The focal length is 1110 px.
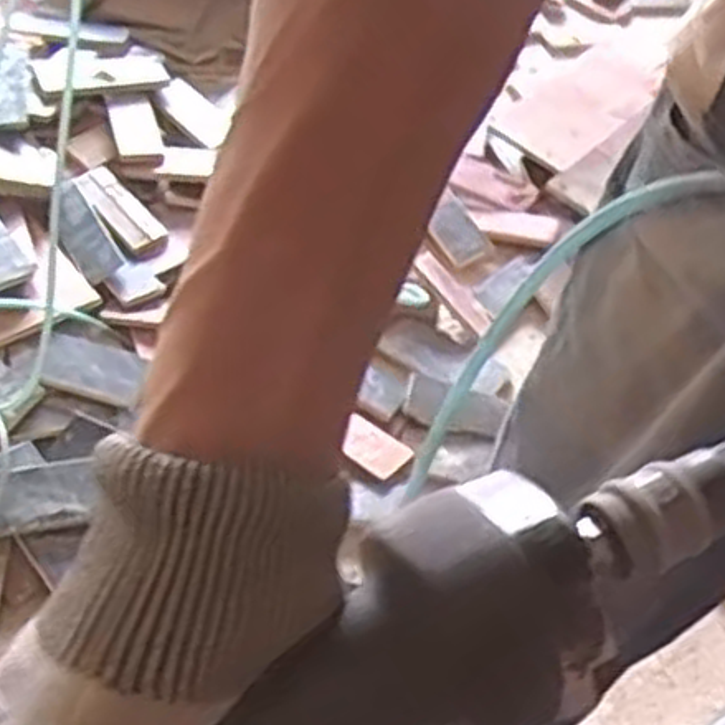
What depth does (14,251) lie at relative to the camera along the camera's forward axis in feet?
4.772

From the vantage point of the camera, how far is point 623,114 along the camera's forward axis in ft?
2.637

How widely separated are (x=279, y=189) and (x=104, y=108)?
4.960 feet

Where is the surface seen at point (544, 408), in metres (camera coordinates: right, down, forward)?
(0.089, 0.023, 0.568)

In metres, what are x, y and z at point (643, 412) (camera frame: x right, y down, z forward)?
(0.124, 0.023, 0.514)

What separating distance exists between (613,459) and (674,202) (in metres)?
0.121

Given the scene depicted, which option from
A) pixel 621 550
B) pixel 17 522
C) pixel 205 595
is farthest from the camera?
pixel 17 522

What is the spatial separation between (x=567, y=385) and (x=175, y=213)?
1146mm

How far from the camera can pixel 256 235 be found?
27.1 cm

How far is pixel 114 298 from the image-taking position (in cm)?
150.0

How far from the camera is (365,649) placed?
282 mm

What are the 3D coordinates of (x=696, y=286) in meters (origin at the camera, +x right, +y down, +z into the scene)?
(0.136, -0.031, 0.479)

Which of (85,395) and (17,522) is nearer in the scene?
(17,522)

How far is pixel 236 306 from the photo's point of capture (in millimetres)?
268

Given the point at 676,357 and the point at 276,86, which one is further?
the point at 676,357

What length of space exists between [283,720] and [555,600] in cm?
7.5

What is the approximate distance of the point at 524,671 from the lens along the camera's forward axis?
0.936ft

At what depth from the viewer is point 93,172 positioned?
1.607 metres

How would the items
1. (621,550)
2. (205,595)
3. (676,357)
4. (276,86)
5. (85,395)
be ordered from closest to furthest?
(205,595) → (276,86) → (621,550) → (676,357) → (85,395)

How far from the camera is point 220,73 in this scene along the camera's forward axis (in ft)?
6.223

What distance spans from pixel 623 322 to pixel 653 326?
23mm

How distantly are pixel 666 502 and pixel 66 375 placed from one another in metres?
1.145

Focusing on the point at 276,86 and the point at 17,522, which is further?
the point at 17,522
